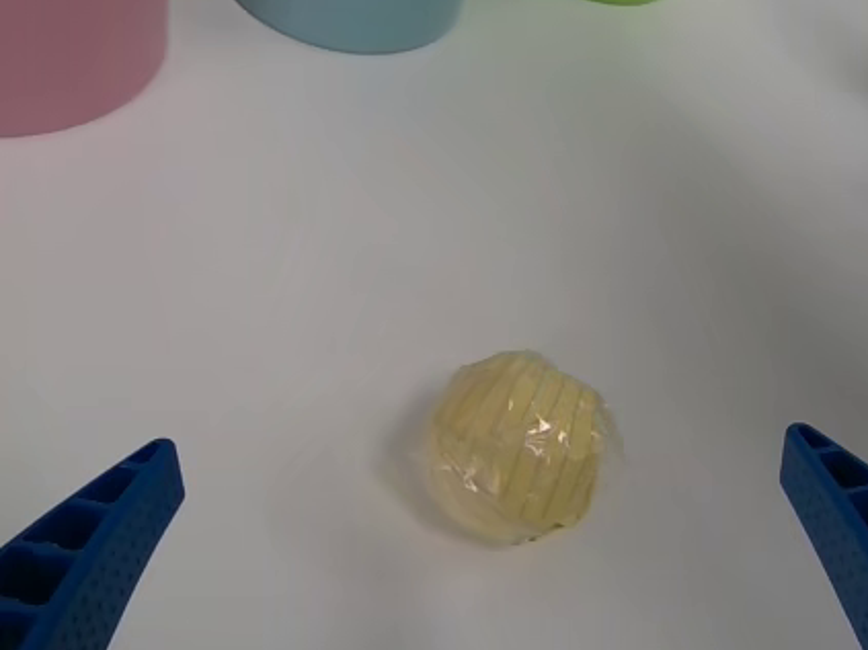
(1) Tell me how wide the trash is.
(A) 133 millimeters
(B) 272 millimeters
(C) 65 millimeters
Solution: C
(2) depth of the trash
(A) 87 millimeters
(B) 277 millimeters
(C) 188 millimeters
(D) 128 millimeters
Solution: B
